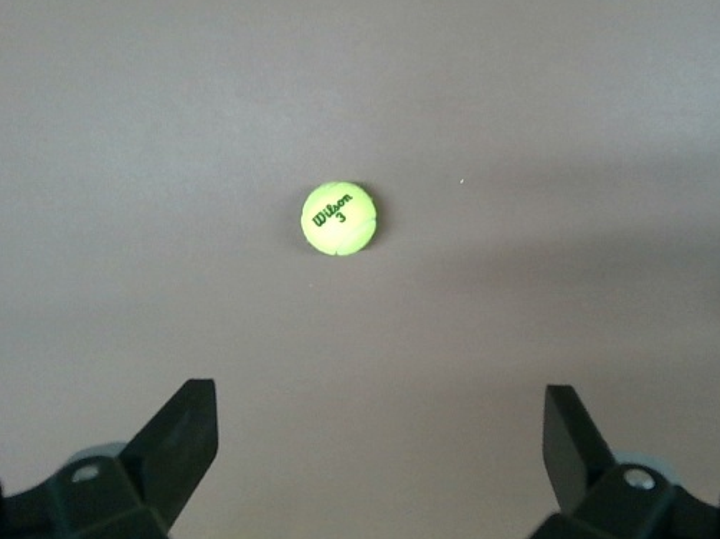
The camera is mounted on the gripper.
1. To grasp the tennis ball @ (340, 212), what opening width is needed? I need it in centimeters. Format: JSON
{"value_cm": 6.6}
